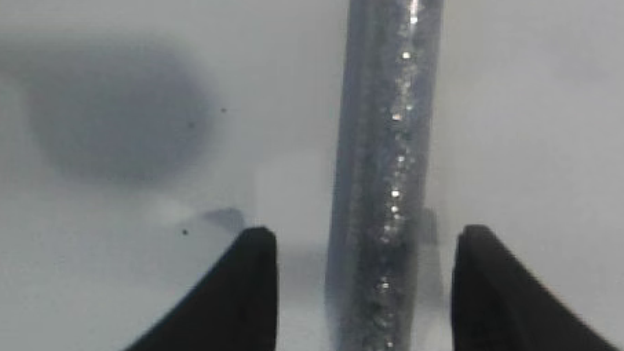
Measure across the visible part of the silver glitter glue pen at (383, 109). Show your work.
Actual size ≈ 1.8 cm
Edges: (342, 105), (431, 114)
Size in the image = √((431 - 342)² + (114 - 105)²) = 89 px
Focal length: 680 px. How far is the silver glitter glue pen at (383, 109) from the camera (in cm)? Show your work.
Distance from the camera = focal length × actual size / size in the image = 680 × 1.8 / 89 = 13.8 cm
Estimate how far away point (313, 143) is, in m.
0.138
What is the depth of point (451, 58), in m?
0.135
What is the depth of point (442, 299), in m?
0.137
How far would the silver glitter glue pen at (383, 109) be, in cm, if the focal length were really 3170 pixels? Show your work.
Distance from the camera = focal length × actual size / size in the image = 3170 × 1.8 / 89 = 64.1 cm
